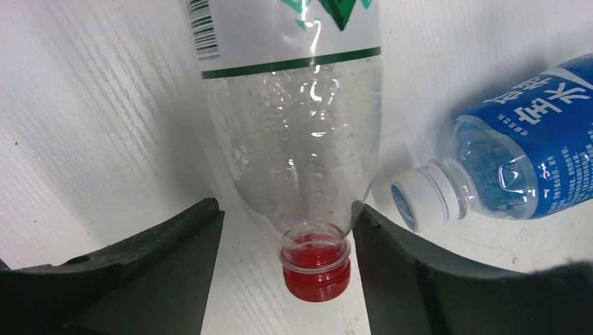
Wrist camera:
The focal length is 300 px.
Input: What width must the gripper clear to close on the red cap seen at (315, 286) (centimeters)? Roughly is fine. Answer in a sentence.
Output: The red cap seen at (315, 286) measures 3 centimeters across.
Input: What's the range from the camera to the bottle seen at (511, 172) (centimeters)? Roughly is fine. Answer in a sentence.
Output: The z-distance from the camera to the bottle seen at (511, 172) is 13 centimeters.
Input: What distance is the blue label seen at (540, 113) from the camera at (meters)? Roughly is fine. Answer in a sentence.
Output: The blue label seen at (540, 113) has a depth from the camera of 0.13 meters.
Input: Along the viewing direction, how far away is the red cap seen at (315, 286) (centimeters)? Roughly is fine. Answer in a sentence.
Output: Measured from the camera, the red cap seen at (315, 286) is 12 centimeters away.
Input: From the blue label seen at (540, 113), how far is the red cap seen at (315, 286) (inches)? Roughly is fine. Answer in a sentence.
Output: The direct distance between the blue label seen at (540, 113) and the red cap seen at (315, 286) works out to 5 inches.
